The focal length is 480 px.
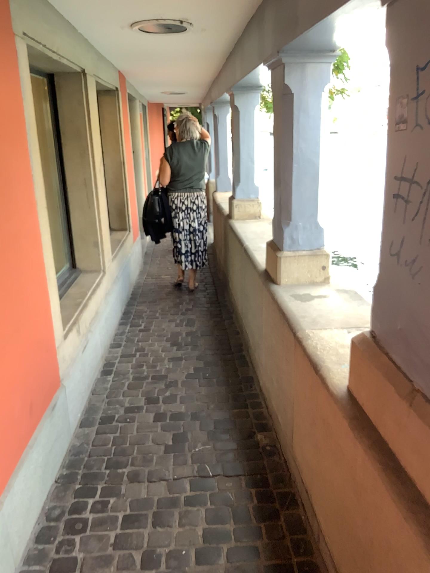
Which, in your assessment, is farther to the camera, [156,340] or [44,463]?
[156,340]

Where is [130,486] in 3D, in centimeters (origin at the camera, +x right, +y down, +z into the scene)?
(-36, 89, 207)

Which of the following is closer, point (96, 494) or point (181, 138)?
point (96, 494)

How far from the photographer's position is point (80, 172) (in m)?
3.31

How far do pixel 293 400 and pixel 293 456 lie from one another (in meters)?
0.24

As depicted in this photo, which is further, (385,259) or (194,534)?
(194,534)

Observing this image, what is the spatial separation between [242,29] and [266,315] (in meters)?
1.94

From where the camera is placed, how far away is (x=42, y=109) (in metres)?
3.22

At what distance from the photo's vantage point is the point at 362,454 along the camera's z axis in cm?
126

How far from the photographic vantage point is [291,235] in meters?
2.45

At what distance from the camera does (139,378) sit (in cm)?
299

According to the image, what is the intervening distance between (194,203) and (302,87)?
231 cm

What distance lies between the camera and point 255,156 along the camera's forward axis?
171 inches

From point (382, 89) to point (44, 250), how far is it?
1.54 metres

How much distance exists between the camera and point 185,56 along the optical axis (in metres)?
3.94

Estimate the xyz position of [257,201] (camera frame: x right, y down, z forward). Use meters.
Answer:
(0.40, -0.72, 4.38)

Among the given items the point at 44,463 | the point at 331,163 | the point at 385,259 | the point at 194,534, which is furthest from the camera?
the point at 331,163

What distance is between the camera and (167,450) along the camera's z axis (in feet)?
7.57

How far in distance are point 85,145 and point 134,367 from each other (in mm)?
1538

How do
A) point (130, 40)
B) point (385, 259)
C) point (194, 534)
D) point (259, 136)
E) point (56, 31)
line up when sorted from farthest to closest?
point (259, 136) → point (130, 40) → point (56, 31) → point (194, 534) → point (385, 259)

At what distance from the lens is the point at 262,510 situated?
192cm

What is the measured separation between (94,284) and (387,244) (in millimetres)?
2465

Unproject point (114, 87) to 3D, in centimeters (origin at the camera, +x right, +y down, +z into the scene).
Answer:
(-92, -177, 442)
